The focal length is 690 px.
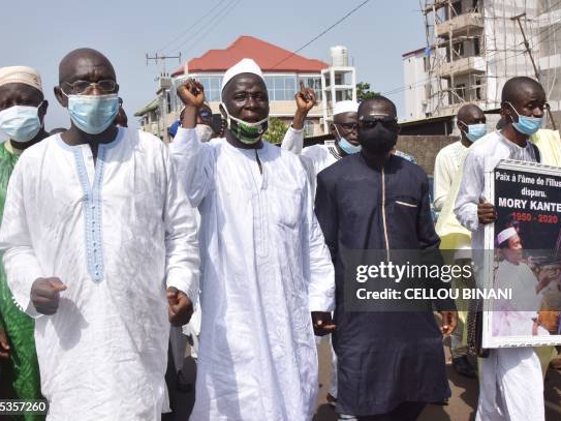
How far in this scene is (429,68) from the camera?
183 ft

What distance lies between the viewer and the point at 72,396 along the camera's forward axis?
2807mm

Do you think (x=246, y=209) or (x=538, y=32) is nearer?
(x=246, y=209)

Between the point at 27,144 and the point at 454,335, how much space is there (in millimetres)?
3910

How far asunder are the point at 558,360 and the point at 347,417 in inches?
115

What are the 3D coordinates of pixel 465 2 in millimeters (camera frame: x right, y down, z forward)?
(14004, -15724, 51865)

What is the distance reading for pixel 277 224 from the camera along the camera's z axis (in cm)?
353

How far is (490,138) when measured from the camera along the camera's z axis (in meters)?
4.46

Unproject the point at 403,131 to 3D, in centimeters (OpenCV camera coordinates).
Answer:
(406, -259, 2265)

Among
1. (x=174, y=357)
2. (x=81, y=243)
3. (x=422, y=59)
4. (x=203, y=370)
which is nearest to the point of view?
(x=81, y=243)

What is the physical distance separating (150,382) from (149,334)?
0.66ft

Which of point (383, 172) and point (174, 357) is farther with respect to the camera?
point (174, 357)

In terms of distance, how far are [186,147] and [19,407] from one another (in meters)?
1.60

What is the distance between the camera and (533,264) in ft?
13.5

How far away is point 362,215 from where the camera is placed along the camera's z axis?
12.4 feet

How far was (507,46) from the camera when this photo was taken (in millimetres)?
48189

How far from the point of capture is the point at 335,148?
19.8 feet

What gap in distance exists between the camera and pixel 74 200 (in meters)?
2.87

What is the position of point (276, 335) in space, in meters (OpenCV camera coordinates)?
(-0.02, 0.63, 3.44)

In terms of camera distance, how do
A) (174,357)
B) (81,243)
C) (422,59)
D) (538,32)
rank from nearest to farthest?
1. (81,243)
2. (174,357)
3. (538,32)
4. (422,59)

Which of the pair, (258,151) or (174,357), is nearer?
(258,151)

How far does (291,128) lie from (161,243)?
2374mm

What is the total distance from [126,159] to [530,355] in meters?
2.67
